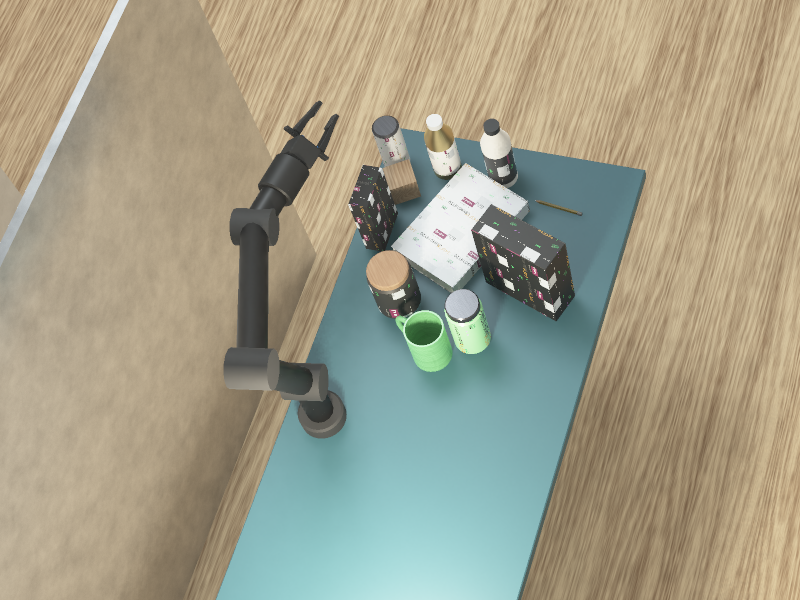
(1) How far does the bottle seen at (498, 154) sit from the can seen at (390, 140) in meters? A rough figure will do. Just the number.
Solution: 0.2
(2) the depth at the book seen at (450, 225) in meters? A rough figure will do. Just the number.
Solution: 3.0
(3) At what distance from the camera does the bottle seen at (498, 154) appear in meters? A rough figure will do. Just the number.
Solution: 2.9
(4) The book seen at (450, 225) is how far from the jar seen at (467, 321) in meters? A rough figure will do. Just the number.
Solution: 0.3
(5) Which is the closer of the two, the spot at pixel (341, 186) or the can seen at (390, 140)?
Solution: can seen at (390, 140)
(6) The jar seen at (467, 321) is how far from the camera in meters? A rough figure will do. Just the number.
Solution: 2.8
